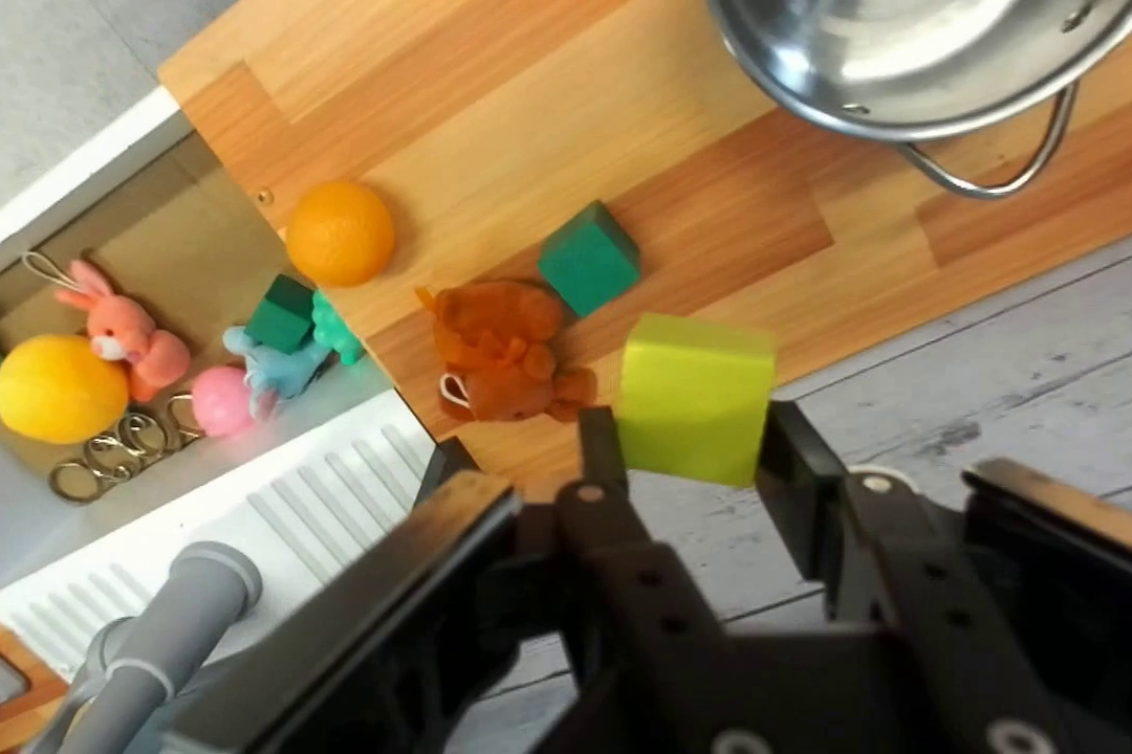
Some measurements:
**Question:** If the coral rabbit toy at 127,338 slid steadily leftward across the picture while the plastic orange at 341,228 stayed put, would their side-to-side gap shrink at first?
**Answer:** no

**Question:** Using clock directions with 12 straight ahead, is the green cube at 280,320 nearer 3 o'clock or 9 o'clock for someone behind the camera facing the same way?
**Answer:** 9 o'clock

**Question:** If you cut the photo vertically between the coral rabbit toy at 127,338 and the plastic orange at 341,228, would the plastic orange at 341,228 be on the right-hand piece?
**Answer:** yes

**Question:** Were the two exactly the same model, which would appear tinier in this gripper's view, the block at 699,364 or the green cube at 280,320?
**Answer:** the green cube

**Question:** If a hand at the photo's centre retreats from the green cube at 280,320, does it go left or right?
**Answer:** right

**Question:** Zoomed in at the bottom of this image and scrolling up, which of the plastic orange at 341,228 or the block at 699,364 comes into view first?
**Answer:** the block

